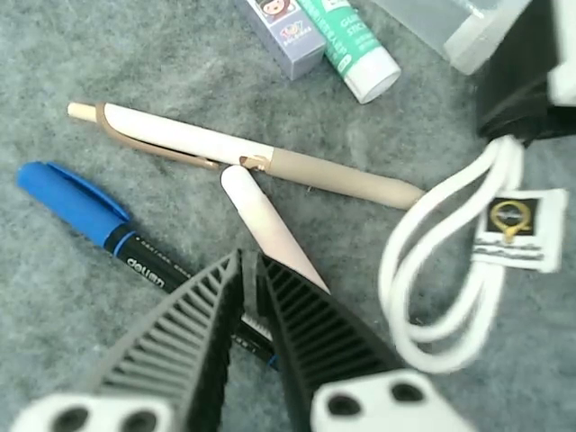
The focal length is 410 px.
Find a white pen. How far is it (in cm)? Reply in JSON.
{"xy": [271, 229], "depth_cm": 16.1}
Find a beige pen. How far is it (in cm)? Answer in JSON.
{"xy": [244, 157], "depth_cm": 16.8}
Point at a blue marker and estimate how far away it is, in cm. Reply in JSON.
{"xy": [73, 202], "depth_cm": 15.8}
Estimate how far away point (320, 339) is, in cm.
9.1
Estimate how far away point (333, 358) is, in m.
0.085
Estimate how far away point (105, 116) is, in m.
0.168
